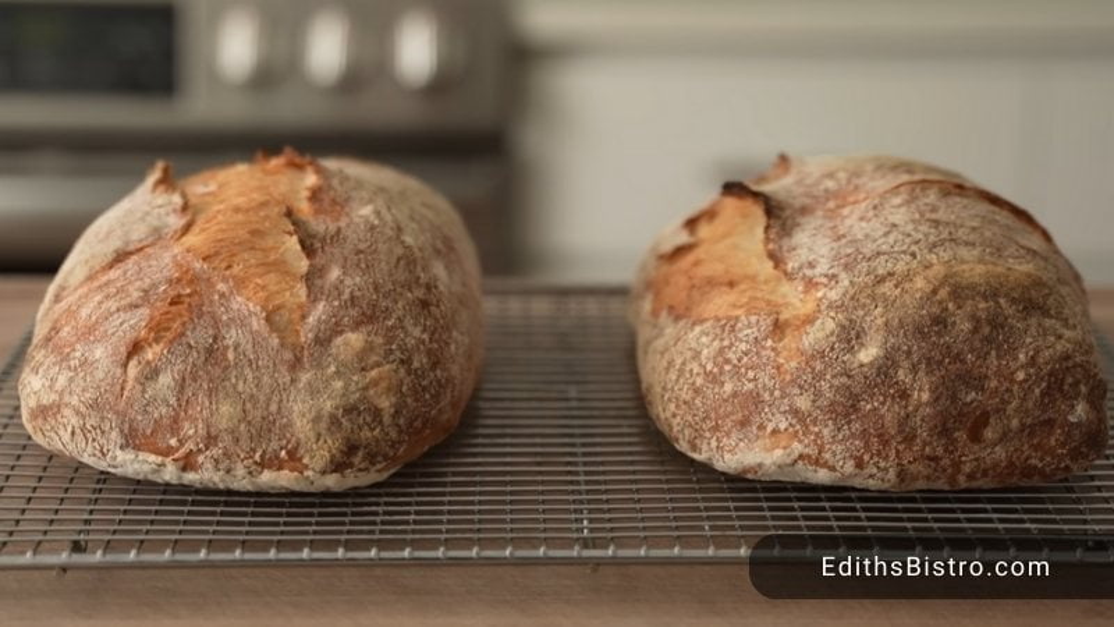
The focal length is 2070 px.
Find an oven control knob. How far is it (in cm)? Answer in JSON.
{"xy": [424, 50], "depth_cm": 122.1}
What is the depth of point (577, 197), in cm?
126.0
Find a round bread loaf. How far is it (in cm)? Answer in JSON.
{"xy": [258, 329], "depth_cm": 78.2}
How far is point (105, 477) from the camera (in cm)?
79.6
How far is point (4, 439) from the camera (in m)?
0.822
